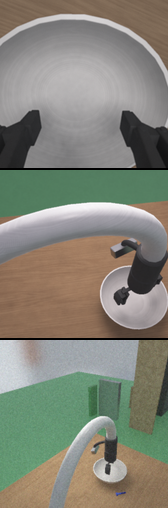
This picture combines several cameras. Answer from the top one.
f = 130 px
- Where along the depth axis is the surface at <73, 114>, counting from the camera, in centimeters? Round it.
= 17
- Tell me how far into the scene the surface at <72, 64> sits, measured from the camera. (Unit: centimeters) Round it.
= 14
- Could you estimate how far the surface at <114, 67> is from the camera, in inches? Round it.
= 5
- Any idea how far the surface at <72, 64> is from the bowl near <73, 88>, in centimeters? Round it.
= 3
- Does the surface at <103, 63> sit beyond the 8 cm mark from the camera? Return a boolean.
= true
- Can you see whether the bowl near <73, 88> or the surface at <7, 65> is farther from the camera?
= bowl near <73, 88>
